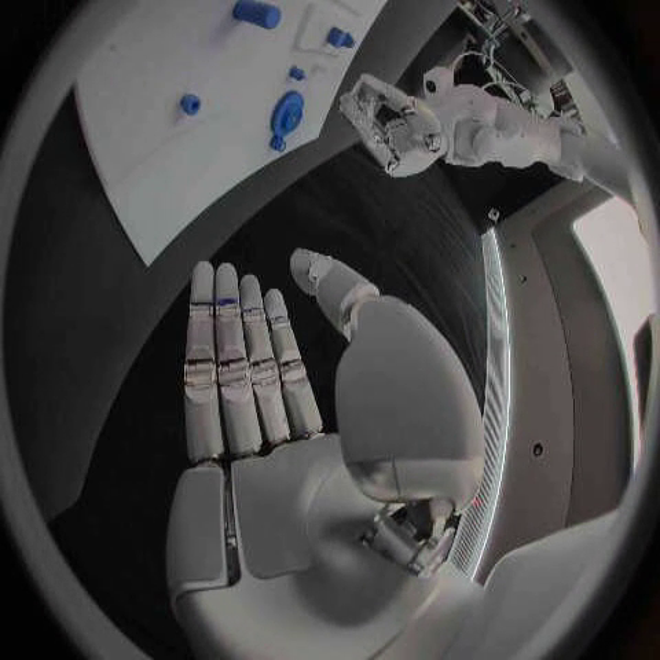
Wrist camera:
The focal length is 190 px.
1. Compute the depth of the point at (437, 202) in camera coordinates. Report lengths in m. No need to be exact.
1.42 meters
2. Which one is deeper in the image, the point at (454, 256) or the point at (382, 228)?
The point at (454, 256)
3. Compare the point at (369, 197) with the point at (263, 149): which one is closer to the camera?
The point at (263, 149)
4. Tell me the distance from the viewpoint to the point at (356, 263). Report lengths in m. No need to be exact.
0.89 meters
